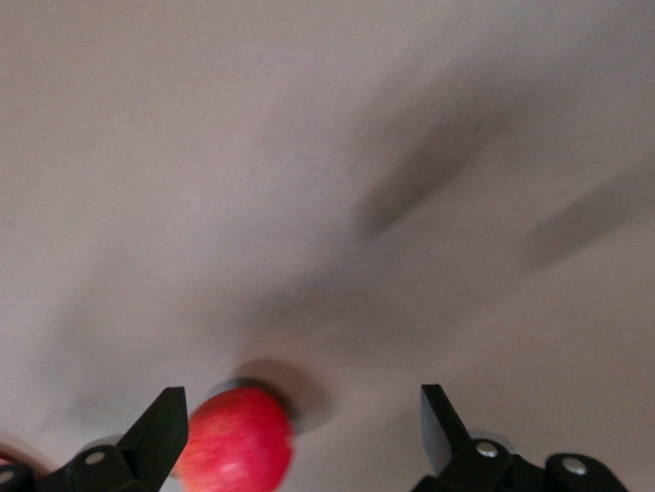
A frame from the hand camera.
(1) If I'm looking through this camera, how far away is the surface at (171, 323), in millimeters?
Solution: 286 mm
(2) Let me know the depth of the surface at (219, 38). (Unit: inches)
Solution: 7.3 in
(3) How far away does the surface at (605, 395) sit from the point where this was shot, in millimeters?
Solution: 207 mm
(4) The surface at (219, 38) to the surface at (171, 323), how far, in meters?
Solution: 0.194 m
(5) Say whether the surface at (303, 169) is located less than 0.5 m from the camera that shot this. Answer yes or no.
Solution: yes
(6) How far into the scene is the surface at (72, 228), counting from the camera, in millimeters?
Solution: 273 mm
